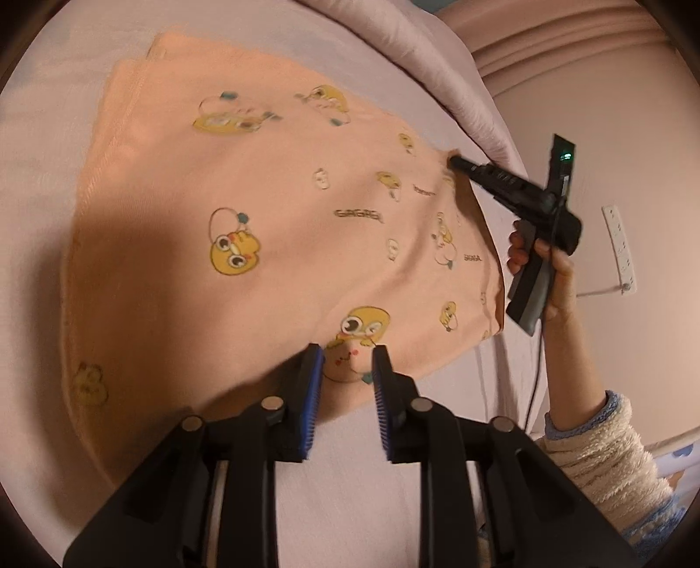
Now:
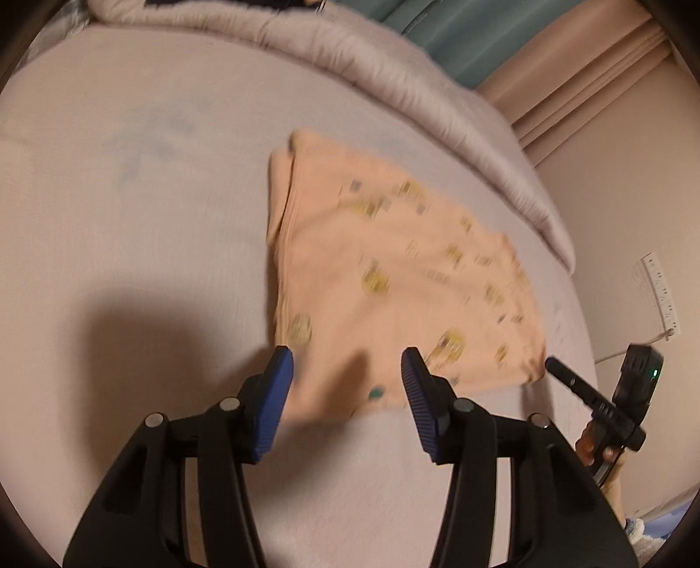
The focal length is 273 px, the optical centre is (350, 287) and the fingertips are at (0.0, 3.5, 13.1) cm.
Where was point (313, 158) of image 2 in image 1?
[172, 63]
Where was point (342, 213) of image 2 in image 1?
[198, 135]
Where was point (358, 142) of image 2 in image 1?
[258, 42]
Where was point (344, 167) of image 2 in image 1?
[220, 72]
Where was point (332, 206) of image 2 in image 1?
[183, 125]
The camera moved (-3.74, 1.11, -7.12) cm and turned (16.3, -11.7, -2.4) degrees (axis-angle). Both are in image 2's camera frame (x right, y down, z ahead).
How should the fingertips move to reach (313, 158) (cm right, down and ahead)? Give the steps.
In image 1: (172, 63)
Lens distortion: too large to triangulate
Depth by eye ≈ 19.7 cm
Right of the camera ≈ -2.9 cm
Down from the camera ≈ -10.2 cm
From the fingertips = (right, down, depth) - fingertips = (-2.9, -10.2, 19.7) - (0.0, 3.5, 13.1) = (-2.9, -13.7, 6.6) cm
Would closing now pinch that exact spot? no
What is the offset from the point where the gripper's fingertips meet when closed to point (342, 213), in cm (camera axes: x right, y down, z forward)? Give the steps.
In image 1: (198, 135)
Lens distortion: too large to triangulate
Depth by eye ≈ 18.4 cm
Right of the camera = (x - centre x) × depth / focal length = (342 - 350) × 18.4 / 273 = -0.5 cm
Down from the camera = (y - centre y) × depth / focal length = (213 - 287) × 18.4 / 273 = -5.0 cm
From the fingertips = (right, down, depth) - fingertips = (-0.5, -5.0, 18.4) - (0.0, 3.5, 13.1) = (-0.5, -8.5, 5.3) cm
Would closing now pinch that exact spot? no
